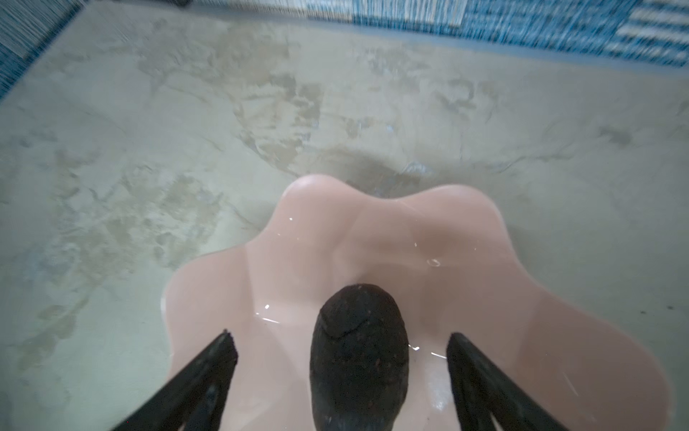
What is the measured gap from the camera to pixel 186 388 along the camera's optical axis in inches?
2.65

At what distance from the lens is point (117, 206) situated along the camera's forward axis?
10.08 inches

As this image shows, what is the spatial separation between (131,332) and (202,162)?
6.22 inches

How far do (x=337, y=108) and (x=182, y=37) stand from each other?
263 millimetres

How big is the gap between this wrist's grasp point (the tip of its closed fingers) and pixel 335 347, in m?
0.04

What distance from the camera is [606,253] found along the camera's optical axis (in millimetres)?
175

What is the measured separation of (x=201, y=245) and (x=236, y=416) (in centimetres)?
13.4

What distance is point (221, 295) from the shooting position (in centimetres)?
15.9

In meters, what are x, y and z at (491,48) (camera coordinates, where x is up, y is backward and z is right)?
(0.162, -0.256, 0.159)

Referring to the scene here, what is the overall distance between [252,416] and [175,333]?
2.79 inches

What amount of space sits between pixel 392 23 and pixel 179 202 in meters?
0.32

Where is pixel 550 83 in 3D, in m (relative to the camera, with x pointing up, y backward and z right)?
(0.114, -0.228, 0.198)

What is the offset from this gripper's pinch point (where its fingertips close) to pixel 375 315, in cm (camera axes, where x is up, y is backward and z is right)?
(-0.3, -3.9, 2.0)

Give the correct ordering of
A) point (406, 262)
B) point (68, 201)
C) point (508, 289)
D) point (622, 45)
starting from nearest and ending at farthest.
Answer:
point (508, 289) < point (406, 262) < point (622, 45) < point (68, 201)

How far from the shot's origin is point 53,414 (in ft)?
0.65

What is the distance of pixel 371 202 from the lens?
0.525 feet

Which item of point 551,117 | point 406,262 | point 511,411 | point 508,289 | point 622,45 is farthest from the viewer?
point 622,45

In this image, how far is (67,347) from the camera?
21.3 centimetres

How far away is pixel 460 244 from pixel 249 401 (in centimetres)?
16.6

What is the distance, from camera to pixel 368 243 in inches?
6.81

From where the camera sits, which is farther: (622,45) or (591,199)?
(622,45)

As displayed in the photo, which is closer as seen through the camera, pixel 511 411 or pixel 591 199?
pixel 511 411

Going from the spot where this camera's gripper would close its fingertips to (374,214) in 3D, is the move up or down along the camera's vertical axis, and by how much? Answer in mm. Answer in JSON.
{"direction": "up", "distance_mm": 49}

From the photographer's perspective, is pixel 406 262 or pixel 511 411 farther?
pixel 406 262

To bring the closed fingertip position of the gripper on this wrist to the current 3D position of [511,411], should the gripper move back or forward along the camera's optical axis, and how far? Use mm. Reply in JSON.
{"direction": "back", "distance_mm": 33}

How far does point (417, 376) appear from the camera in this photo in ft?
0.53

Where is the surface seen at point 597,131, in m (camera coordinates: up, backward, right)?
(0.064, -0.206, 0.219)
